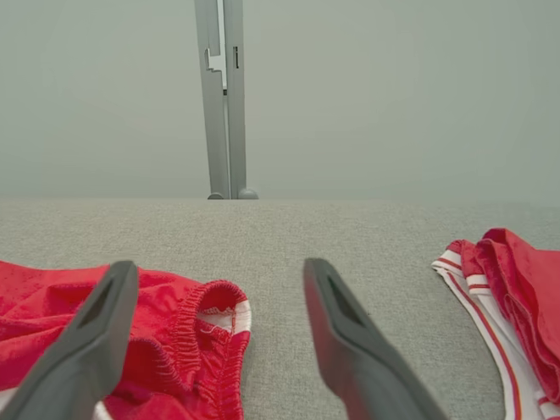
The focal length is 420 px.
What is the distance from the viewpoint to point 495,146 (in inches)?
31.50

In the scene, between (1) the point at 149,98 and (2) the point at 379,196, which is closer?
(1) the point at 149,98

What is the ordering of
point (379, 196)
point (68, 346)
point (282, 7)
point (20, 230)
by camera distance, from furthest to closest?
point (379, 196) > point (282, 7) > point (20, 230) > point (68, 346)

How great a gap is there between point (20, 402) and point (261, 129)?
2.482ft

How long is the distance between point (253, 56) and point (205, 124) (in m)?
0.146

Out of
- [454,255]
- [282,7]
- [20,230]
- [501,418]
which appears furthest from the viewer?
[282,7]

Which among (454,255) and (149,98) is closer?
(454,255)

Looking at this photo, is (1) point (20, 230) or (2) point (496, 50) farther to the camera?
(2) point (496, 50)

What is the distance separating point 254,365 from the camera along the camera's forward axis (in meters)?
0.258

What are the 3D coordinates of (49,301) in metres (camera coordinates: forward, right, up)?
(0.237, -0.142, -0.057)

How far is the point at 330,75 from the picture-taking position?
0.754 metres

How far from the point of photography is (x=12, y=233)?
40.0 cm

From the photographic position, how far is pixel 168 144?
0.799 metres

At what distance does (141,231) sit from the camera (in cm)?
40.7

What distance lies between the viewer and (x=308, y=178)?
0.835 meters

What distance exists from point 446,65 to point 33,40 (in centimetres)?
71.8

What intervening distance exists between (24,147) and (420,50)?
0.762 m

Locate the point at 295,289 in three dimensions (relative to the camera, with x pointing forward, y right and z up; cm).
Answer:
(32.9, 1.1, -6.2)

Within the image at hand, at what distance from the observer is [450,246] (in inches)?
14.33

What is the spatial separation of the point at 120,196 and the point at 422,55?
2.002 ft

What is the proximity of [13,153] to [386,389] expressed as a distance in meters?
0.946

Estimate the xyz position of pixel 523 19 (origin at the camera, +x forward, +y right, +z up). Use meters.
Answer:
(0.716, 0.365, 0.288)

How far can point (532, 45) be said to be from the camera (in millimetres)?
731
